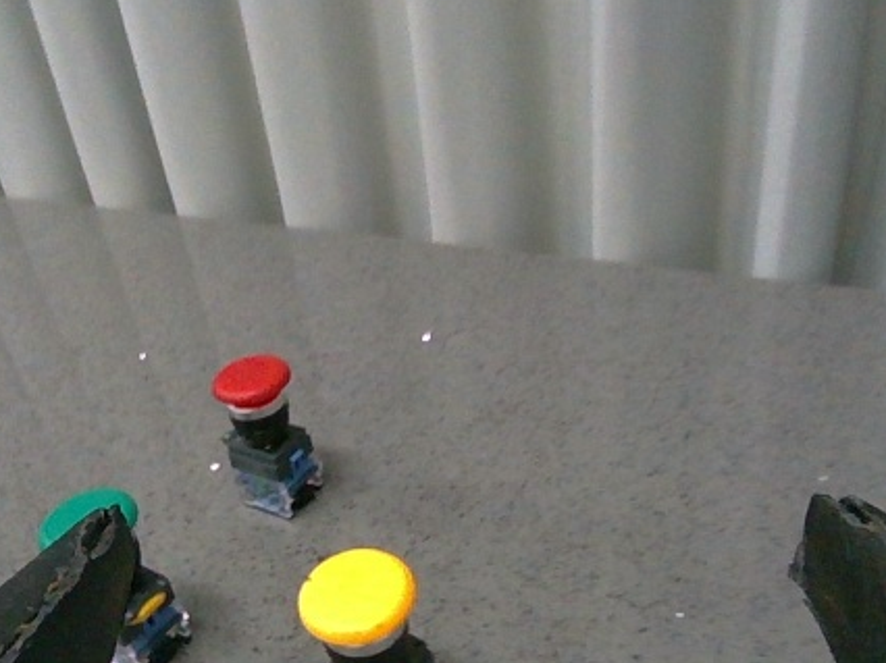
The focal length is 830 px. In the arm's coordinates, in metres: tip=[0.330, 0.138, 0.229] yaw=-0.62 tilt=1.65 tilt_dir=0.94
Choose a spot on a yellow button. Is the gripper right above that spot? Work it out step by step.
Yellow button: at (356, 597)
Spot straight below the gripper: below the image
Gap right in the image ≈ -0.033 m
Gap up in the image ≈ 0.130 m
Image right, in the arm's axes = (cos(yaw), sin(yaw)) = (cos(-0.62), sin(-0.62)) = (0.814, -0.581)
Image up, in the arm's axes = (-sin(yaw), cos(yaw)) = (0.581, 0.814)
Move = gap right × image right + gap up × image up = -0.033 × (0.814, -0.581) + 0.130 × (0.581, 0.814) = (0.049, 0.125) m
New position = tip + move = (0.330, 0.138) + (0.049, 0.125) = (0.379, 0.263) m
Length of the move = √(0.049² + 0.125²) = 0.134 m
Lined up (within 0.02 m)? 0.134 ≥ 0.02, so no
